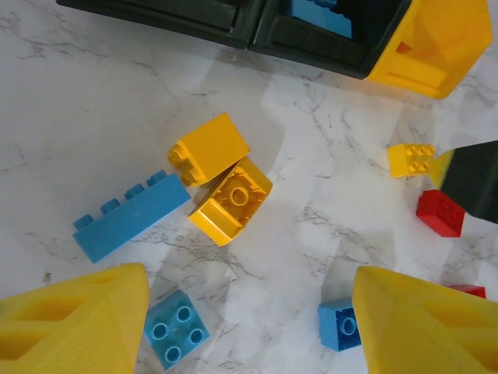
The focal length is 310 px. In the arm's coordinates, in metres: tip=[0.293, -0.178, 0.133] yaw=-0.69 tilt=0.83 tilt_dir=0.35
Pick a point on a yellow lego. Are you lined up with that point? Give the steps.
Yellow lego: at (213, 147)
Going straight down, the gripper lands at: (162, 257)
Error right in the image: about 0.021 m
Error up in the image: about 0.070 m
Image right, in the arm's axes = (cos(yaw), sin(yaw)) = (cos(-0.69), sin(-0.69)) = (0.771, -0.637)
Image up, in the arm's axes = (-sin(yaw), cos(yaw)) = (0.637, 0.771)
Move = error right * image right + error up * image up = 0.021 * (0.771, -0.637) + 0.070 * (0.637, 0.771) = (0.061, 0.041) m
Goal = tip + move = (0.293, -0.178) + (0.061, 0.041) = (0.354, -0.137) m
Distance to move = sqrt(0.061^2 + 0.041^2) = 0.073 m
Lined up (within 0.02 m)? 0.073 >= 0.02, so no
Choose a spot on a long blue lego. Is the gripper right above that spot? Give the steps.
Long blue lego: at (101, 237)
Going straight down, the gripper lands at: (162, 257)
Error right in the image: about -0.039 m
Error up in the image: about 0.013 m
Image right, in the arm's axes = (cos(yaw), sin(yaw)) = (cos(-0.69), sin(-0.69)) = (0.771, -0.637)
Image up, in the arm's axes = (-sin(yaw), cos(yaw)) = (0.637, 0.771)
Move = error right * image right + error up * image up = -0.039 * (0.771, -0.637) + 0.013 * (0.637, 0.771) = (-0.022, 0.035) m
Goal = tip + move = (0.293, -0.178) + (-0.022, 0.035) = (0.271, -0.143) m
Distance to move = sqrt((-0.022)^2 + 0.035^2) = 0.041 m
Lined up (within 0.02 m)? 0.041 >= 0.02, so no
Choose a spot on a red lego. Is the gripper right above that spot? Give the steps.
Red lego: at (438, 210)
Going straight down, the gripper lands at: (162, 257)
Error right in the image: about 0.268 m
Error up in the image: about 0.043 m
Image right, in the arm's axes = (cos(yaw), sin(yaw)) = (cos(-0.69), sin(-0.69)) = (0.771, -0.637)
Image up, in the arm's axes = (-sin(yaw), cos(yaw)) = (0.637, 0.771)
Move = error right * image right + error up * image up = 0.268 * (0.771, -0.637) + 0.043 * (0.637, 0.771) = (0.234, -0.138) m
Goal = tip + move = (0.293, -0.178) + (0.234, -0.138) = (0.527, -0.316) m
Distance to move = sqrt(0.234^2 + (-0.138)^2) = 0.272 m
Lined up (within 0.02 m)? 0.272 >= 0.02, so no
